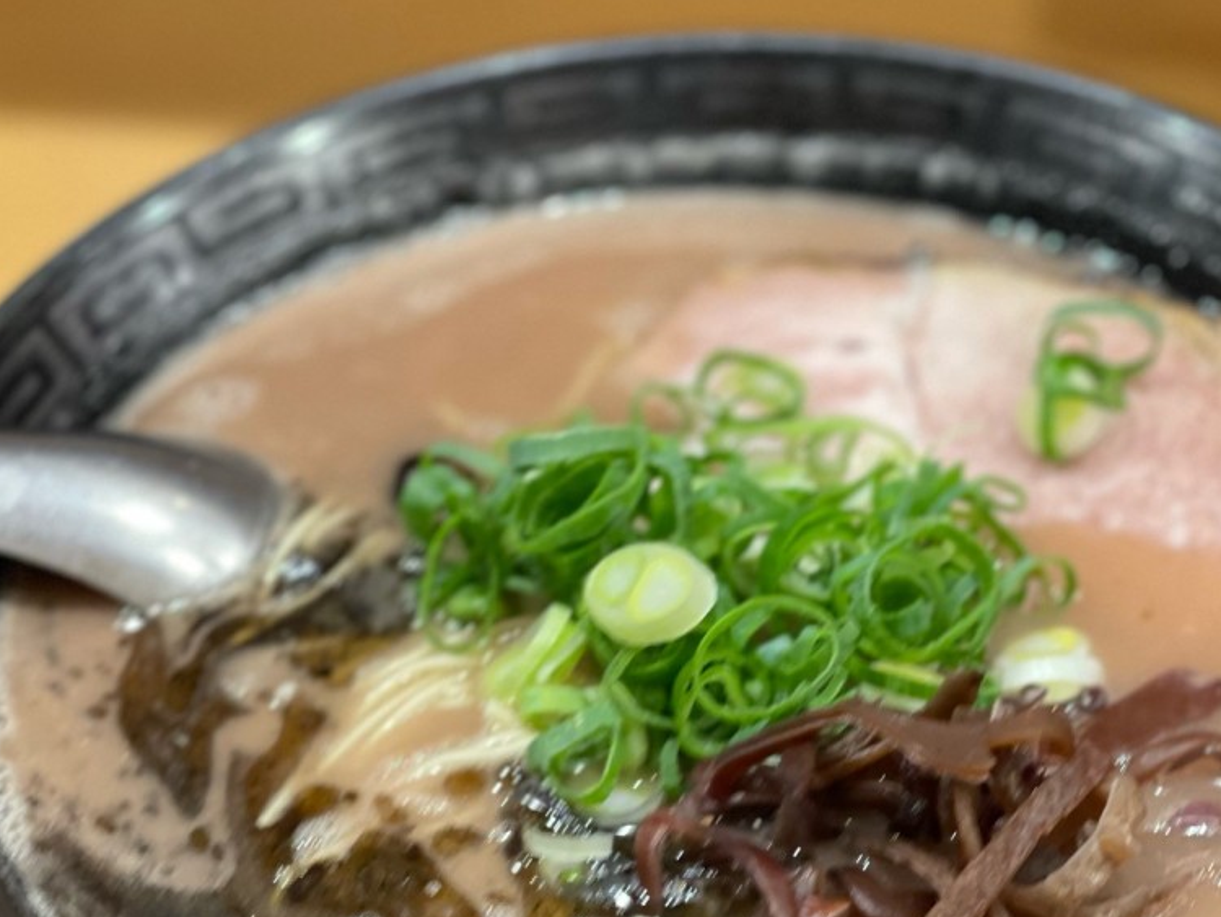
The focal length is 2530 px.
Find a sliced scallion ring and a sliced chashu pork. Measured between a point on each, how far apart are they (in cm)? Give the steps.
Sliced scallion ring: at (648, 593), depth ≈ 27.0 cm
Sliced chashu pork: at (971, 388), depth ≈ 32.4 cm
Offset across the image ≈ 4.9 cm
Depth offset = 32.4 - 27.0 = 5.4 cm
Straight-line distance = sqrt(offset across the image^2 + depth offset^2) = sqrt(4.9^2 + 5.4^2) = 7.3 cm
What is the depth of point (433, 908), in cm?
26.8
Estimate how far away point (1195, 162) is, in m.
0.330
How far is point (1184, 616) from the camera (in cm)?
29.7
